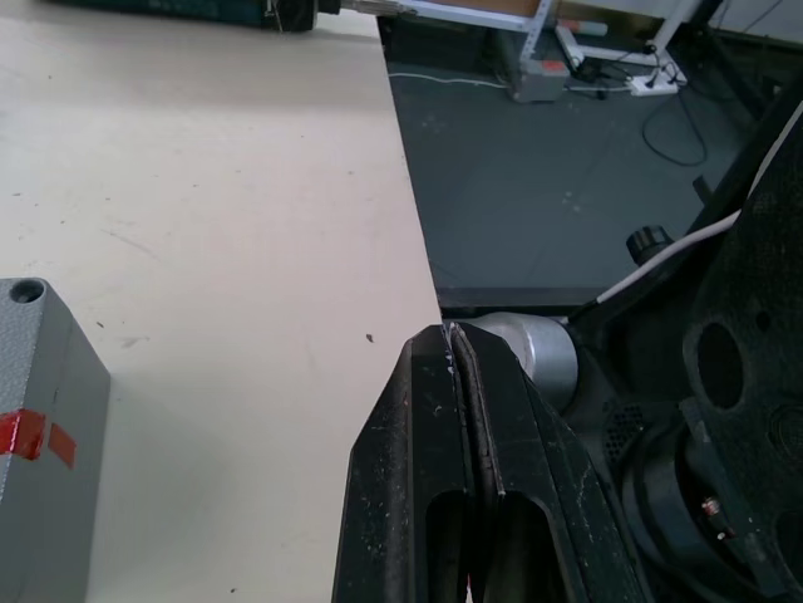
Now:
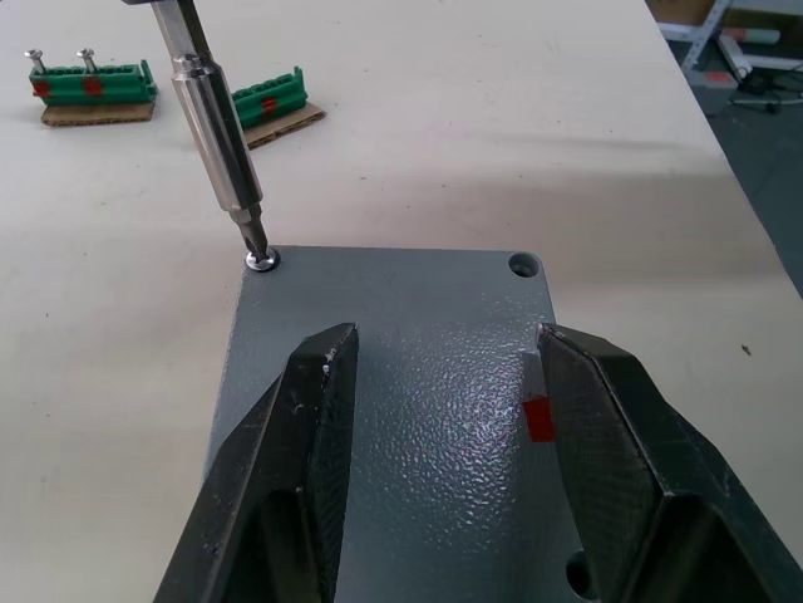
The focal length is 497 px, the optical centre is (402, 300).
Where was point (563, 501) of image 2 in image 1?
on the gripper
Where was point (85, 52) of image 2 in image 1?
out of view
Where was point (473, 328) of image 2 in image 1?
out of view
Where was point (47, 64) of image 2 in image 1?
out of view
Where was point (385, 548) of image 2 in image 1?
out of view
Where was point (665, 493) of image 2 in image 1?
on the gripper
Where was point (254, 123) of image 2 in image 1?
out of view
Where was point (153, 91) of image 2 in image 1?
out of view
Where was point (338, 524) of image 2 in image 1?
on the gripper
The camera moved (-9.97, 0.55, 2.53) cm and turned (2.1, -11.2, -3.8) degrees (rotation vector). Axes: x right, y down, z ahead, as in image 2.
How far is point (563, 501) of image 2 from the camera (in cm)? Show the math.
Same point in image 1: it moves with the camera, so can't triangulate
Depth ≈ 8.5 cm
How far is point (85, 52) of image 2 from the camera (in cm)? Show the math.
Same point in image 1: out of view, so can't triangulate
Depth ≈ 20.7 cm
